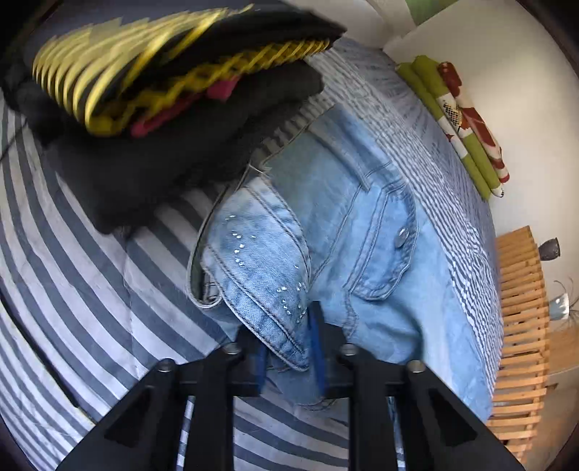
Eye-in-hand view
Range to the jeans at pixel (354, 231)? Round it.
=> Looks like 8 inches.
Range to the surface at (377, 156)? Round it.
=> Looks like 8 inches.
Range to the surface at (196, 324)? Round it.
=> Looks like 5 inches.
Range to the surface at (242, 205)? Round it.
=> Looks like 4 inches.
